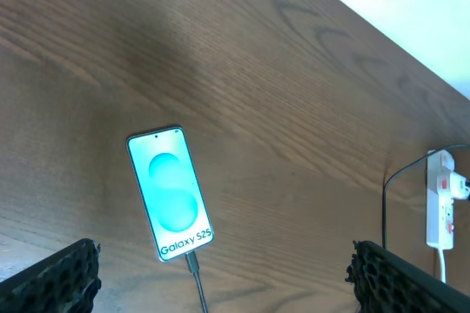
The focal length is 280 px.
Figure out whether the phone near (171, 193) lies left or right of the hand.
left
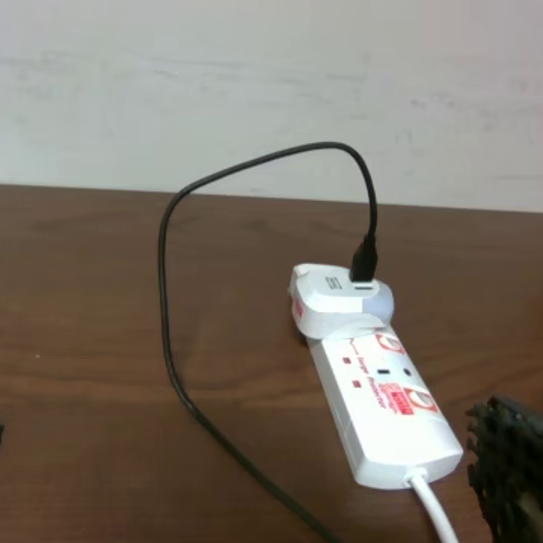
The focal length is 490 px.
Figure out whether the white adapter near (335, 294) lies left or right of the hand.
right
